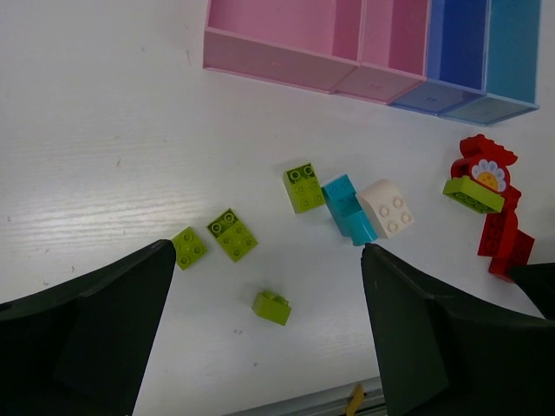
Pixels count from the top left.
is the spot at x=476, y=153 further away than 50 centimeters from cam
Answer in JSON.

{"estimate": false}

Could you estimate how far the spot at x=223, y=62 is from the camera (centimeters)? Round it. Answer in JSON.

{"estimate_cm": 35}

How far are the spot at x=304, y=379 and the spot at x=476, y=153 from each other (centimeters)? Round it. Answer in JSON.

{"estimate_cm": 34}

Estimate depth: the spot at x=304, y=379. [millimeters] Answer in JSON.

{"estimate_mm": 374}

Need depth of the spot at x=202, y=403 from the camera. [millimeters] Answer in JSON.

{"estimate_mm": 346}

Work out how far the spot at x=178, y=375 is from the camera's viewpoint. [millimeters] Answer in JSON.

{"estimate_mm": 342}

